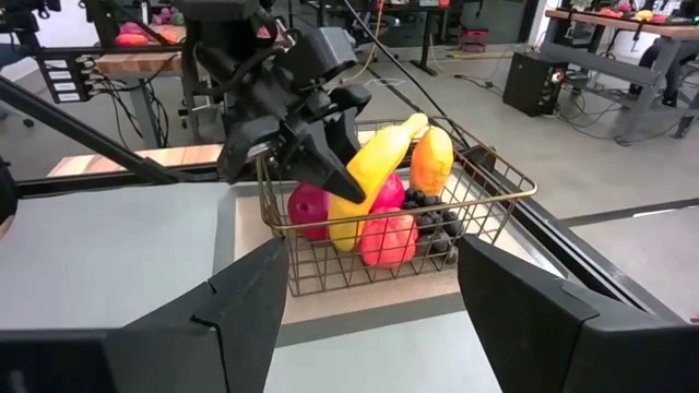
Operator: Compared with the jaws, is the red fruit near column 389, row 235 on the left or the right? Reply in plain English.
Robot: In this image, the red fruit near column 389, row 235 sits on the gripper's right.
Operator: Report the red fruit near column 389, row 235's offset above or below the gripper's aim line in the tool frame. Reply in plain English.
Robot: In the gripper's own frame, the vertical correction needed to align with the red fruit near column 389, row 235 is 125mm down.
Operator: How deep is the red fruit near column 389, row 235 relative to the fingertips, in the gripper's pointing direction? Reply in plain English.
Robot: The fingertips would come level with the red fruit near column 389, row 235 after a forward move of 253mm.
